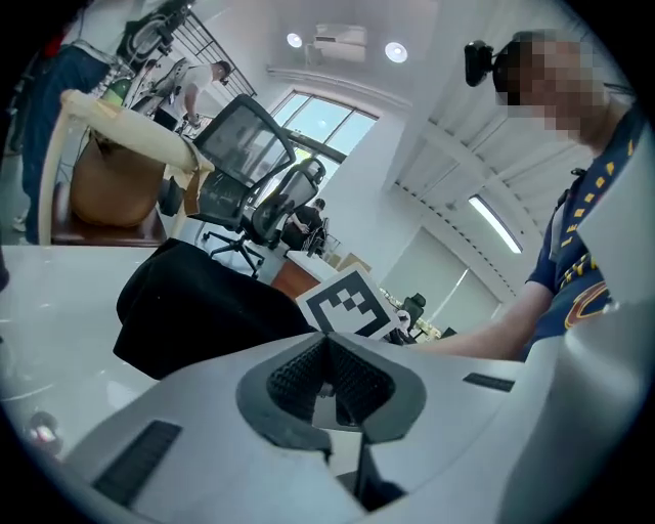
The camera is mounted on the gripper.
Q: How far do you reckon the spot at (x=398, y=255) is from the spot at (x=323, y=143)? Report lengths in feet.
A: Looks like 12.0 ft.
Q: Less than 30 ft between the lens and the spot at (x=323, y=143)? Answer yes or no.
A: yes
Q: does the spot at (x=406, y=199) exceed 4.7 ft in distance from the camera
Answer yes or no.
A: yes
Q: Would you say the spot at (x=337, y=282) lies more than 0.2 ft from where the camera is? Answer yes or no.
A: yes
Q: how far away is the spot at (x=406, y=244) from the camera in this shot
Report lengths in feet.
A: 11.0 ft from the camera.
